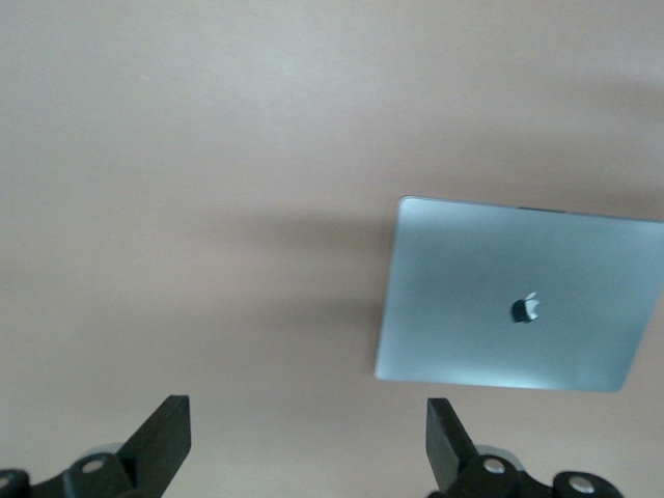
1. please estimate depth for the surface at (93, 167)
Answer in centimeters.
38.3
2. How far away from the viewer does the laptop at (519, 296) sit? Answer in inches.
17.3
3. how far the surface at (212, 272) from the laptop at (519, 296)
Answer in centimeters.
33.1
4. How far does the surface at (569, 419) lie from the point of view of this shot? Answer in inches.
19.4
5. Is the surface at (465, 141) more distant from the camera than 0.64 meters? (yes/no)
No
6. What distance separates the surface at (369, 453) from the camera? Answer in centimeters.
49.3
